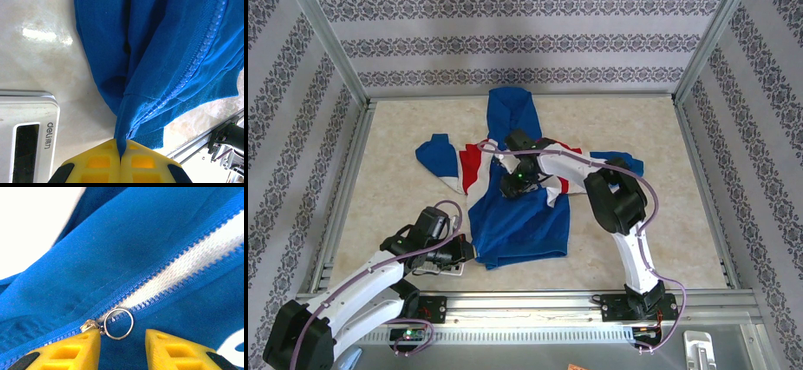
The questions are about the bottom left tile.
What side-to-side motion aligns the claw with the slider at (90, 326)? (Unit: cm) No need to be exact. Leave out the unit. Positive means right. -2
